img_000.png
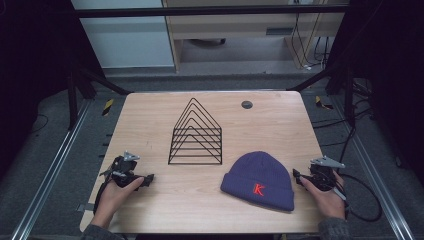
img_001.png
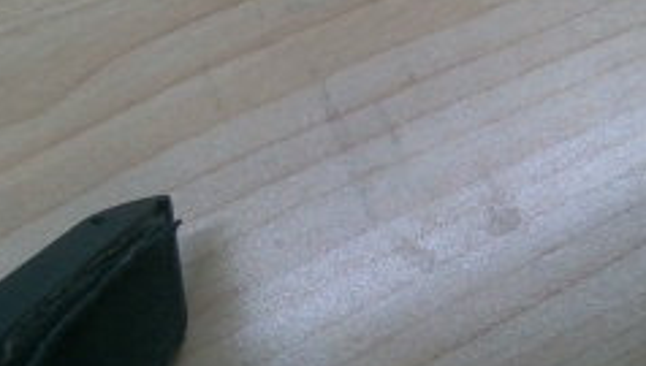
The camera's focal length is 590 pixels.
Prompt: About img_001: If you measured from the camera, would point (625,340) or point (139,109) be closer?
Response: point (625,340)

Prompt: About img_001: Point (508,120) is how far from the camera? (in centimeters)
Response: 11.1

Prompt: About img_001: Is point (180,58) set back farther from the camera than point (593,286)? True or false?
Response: True

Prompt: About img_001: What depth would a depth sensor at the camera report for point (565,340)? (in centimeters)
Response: 9.8

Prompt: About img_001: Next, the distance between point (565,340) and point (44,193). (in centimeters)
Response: 10.0

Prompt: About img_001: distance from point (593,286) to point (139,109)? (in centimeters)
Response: 9.2

